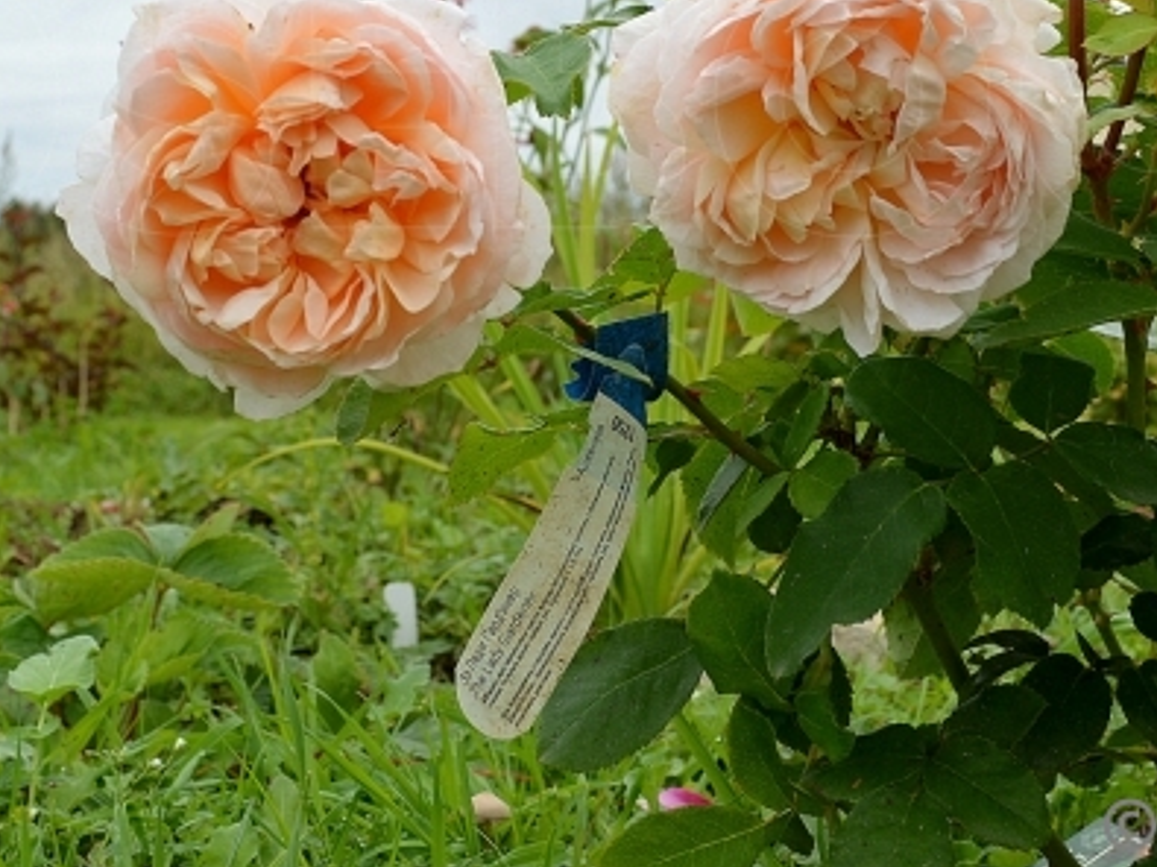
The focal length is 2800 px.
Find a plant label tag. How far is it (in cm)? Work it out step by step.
Location: (555, 581)
Edges: (484, 733), (631, 414)
Apparent size = sqrt((631 - 484)^2 + (733 - 414)^2) = 351 px
Physical size ≈ 8.7 cm
Depth = focal length * physical size / apparent size = 2800 * 8.7 / 351 = 69.4 cm
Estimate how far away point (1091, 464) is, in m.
0.674
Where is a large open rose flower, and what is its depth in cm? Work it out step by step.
Location: (306, 185)
Edges: (118, 86), (516, 297)
Apparent size = sqrt((516 - 118)^2 + (297 - 86)^2) = 450 px
Physical size ≈ 9.9 cm
Depth = focal length * physical size / apparent size = 2800 * 9.9 / 450 = 61.6 cm
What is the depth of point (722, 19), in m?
0.607
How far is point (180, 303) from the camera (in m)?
0.619
